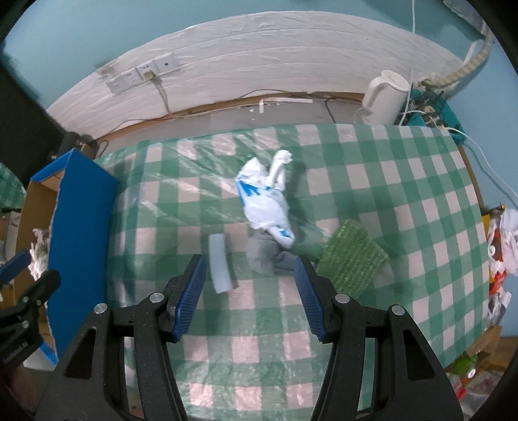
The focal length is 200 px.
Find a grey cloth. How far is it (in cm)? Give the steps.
Location: (267, 257)
Edge pixels: (266, 274), (274, 239)
Size in pixels = √((274 - 266)² + (274 - 239)²) = 36 px
Physical size ≈ 3.8 cm
Depth = focal length · physical size / size in pixels = 200 · 3.8 / 36 = 21.1 cm
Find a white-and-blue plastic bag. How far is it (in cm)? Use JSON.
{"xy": [259, 187], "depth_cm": 20.3}
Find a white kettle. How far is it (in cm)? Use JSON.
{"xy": [387, 91], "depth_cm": 47.2}
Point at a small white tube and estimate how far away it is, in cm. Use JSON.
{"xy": [218, 266], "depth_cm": 21.9}
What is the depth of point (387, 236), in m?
0.22
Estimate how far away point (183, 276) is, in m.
0.09
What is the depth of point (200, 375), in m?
0.18
